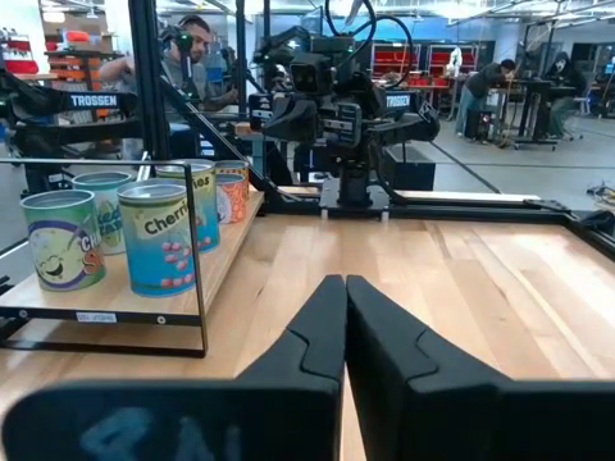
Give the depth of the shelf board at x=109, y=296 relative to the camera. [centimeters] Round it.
40
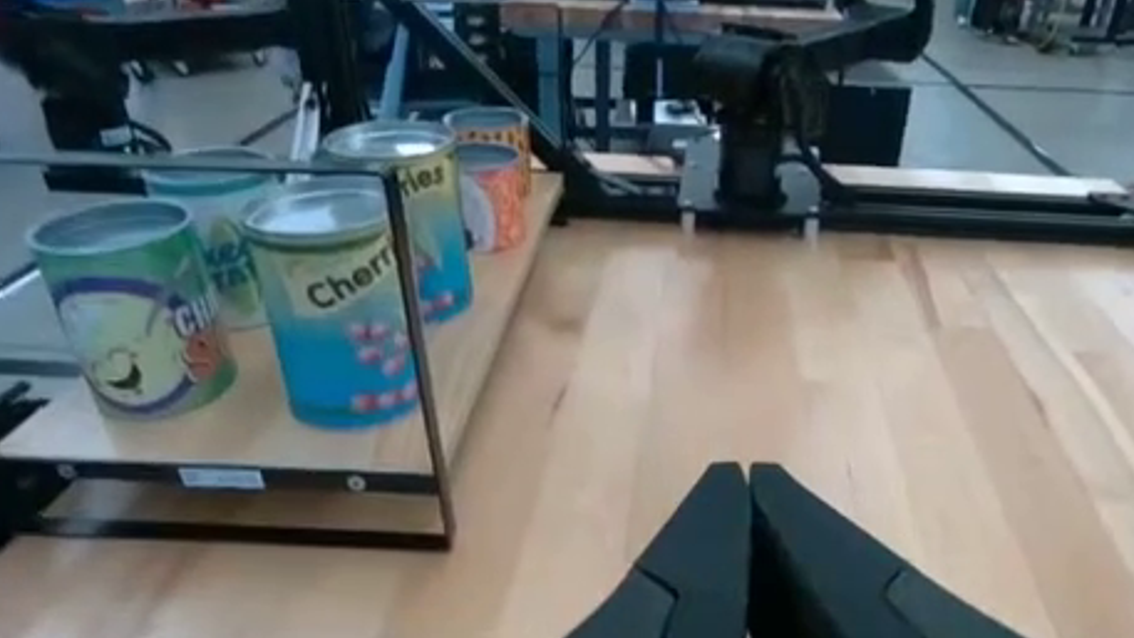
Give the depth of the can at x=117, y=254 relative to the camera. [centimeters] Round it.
34
